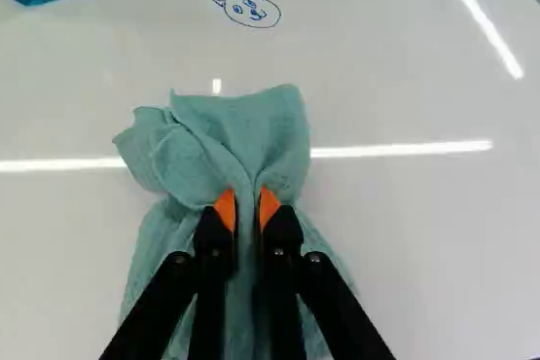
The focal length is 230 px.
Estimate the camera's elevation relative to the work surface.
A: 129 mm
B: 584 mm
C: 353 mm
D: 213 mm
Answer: D
